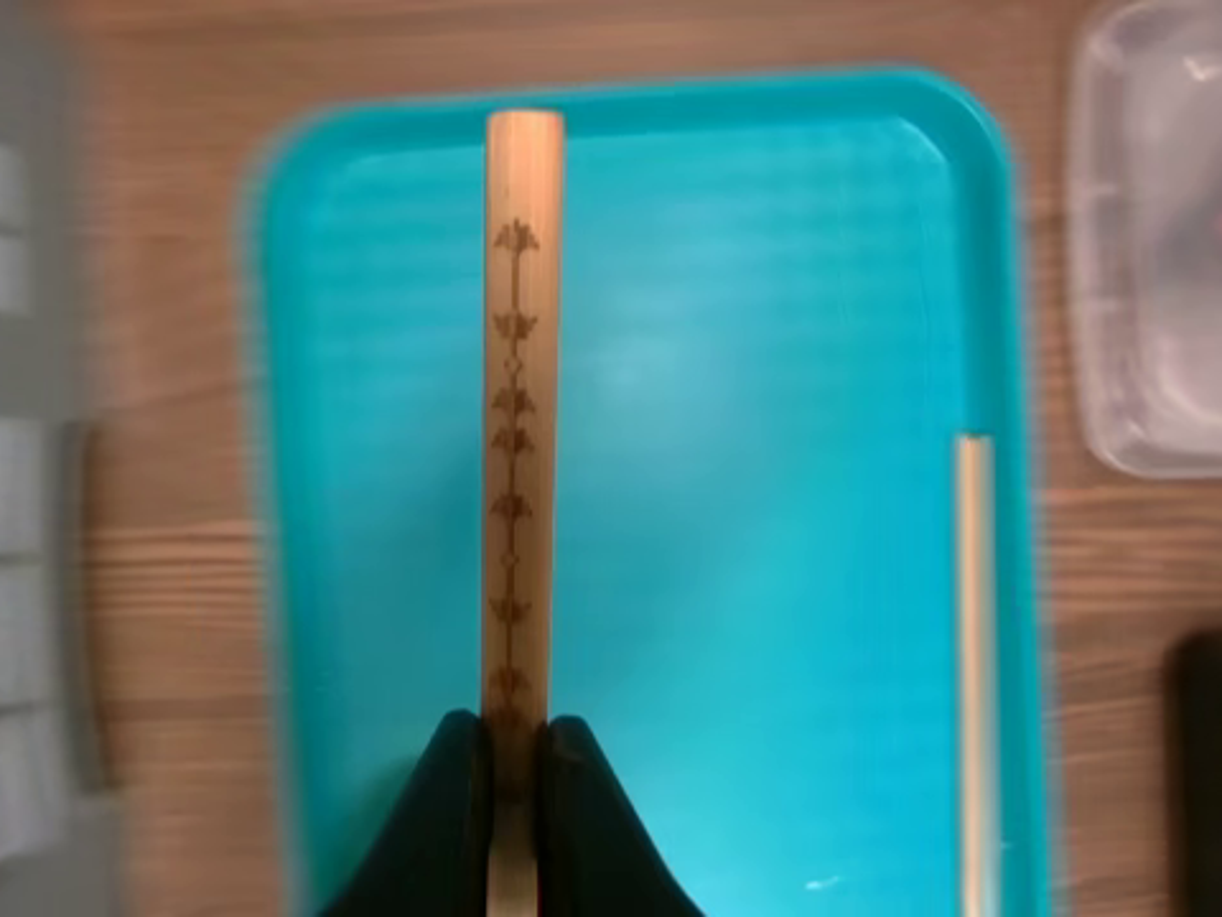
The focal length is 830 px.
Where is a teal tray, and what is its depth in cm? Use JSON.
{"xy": [798, 345], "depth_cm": 33.6}
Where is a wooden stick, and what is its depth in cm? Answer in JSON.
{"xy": [978, 645], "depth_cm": 33.5}
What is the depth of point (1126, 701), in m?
0.340
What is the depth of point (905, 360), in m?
0.335
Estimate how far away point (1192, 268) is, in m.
0.330
